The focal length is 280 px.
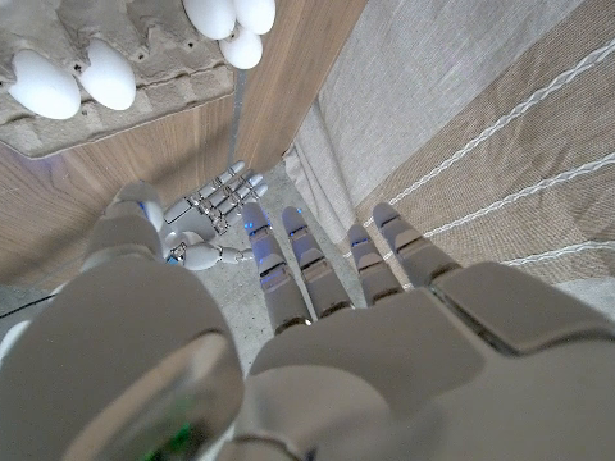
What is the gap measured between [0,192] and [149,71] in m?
0.226

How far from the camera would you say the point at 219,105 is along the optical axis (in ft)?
1.538

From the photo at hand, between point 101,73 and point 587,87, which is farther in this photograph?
point 587,87

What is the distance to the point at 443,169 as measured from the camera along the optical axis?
1.849 ft

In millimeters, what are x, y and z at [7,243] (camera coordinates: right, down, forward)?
(-433, 18, 404)

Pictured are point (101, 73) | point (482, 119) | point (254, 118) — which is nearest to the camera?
point (101, 73)

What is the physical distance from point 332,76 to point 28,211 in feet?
1.941

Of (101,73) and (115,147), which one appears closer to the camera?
(101,73)

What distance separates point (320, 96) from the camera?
2.357 feet

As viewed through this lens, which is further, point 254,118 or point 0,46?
point 254,118

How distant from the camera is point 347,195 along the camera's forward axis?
84.3 centimetres

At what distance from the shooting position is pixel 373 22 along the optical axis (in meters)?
0.521

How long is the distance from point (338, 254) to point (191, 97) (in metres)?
0.798

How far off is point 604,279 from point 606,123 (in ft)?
0.749

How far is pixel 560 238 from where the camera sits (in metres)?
0.461

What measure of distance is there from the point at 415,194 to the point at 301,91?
1.086 feet

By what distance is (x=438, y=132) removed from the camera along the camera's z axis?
53.2 cm

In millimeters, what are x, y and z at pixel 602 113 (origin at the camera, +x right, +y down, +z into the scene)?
(347, -126, 345)

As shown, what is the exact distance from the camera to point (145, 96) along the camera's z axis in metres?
0.284

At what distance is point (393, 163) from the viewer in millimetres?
650

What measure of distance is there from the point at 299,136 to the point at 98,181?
0.574 m

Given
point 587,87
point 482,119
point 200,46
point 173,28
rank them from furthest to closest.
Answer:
point 482,119 → point 587,87 → point 200,46 → point 173,28

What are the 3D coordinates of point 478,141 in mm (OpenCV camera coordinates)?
(285, -136, 485)
